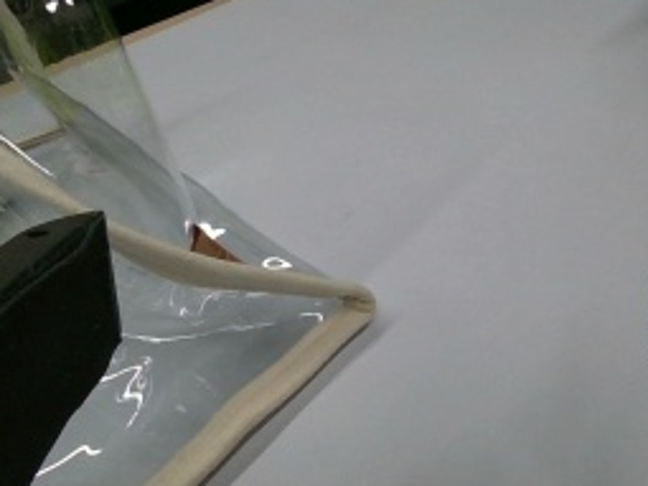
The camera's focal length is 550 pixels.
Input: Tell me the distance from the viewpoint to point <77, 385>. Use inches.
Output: 3.2 inches
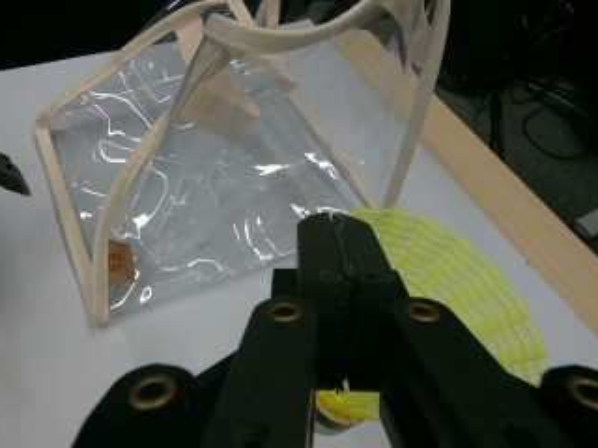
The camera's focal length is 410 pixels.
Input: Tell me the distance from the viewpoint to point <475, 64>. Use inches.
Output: 60.1 inches
